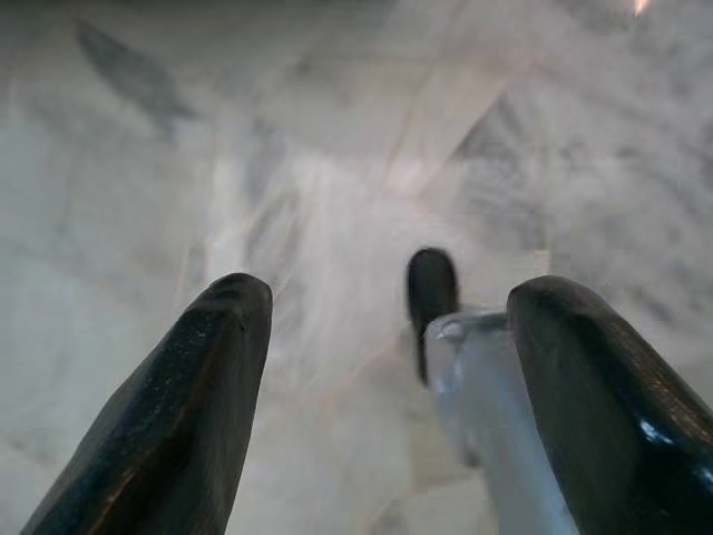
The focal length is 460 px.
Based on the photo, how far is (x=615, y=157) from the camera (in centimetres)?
61.6

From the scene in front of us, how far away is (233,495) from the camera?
0.073 m

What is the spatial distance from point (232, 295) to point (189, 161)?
2.086 feet

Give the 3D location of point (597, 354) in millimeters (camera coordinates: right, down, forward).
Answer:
(36, 13, 68)

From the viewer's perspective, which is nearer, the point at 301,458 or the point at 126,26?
the point at 301,458

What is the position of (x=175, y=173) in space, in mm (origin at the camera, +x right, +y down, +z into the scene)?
(-271, -138, 654)

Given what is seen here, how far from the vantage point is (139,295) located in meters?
0.647

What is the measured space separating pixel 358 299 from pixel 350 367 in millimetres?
95

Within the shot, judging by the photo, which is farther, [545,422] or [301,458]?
[301,458]

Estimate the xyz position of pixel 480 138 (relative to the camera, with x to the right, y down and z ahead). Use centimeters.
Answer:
(16.6, -18.0, 62.6)

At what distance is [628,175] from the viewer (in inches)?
24.21

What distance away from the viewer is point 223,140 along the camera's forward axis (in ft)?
2.143

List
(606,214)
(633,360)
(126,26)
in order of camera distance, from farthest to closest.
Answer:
(126,26) → (606,214) → (633,360)

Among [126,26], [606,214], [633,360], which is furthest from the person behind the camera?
[126,26]

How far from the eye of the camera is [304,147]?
641mm

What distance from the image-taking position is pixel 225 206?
2.110ft

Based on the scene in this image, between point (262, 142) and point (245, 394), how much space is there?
61.7 cm

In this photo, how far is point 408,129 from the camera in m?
0.632

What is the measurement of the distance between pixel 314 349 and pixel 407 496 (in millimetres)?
240

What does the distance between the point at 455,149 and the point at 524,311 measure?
57.1 cm

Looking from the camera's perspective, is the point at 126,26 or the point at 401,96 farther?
the point at 126,26

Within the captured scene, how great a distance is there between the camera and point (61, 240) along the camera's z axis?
0.669m

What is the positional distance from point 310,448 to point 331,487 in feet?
0.203
